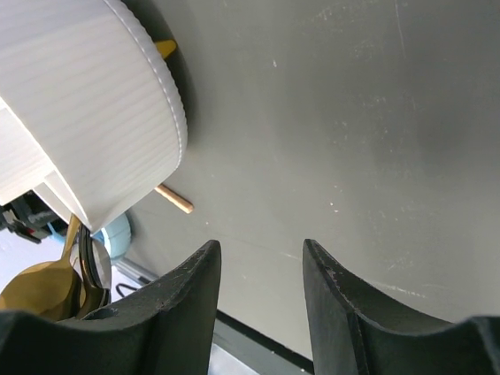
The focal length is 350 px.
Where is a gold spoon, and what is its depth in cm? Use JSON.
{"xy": [46, 289], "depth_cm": 17.3}
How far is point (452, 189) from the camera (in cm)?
14.6
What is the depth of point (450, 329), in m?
0.04
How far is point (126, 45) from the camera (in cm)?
17.8
